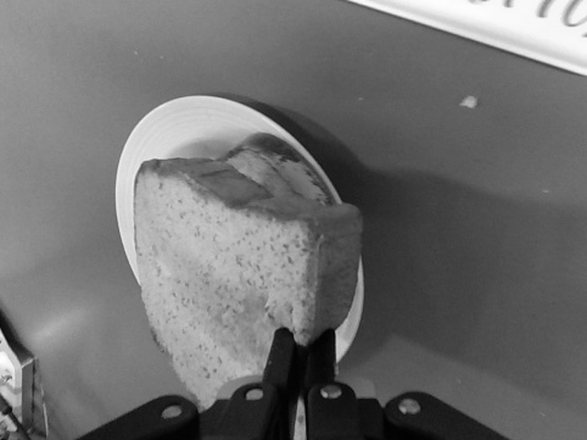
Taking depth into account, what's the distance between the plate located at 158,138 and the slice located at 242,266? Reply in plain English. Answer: The direct distance between the plate located at 158,138 and the slice located at 242,266 works out to 19.5 centimeters.
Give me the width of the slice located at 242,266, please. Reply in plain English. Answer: The breadth of the slice located at 242,266 is about 11.0 centimeters.
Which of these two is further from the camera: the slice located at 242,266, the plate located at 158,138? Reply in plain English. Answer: In this photo, of the slice located at 242,266 and the plate located at 158,138, the more distant one is the plate.
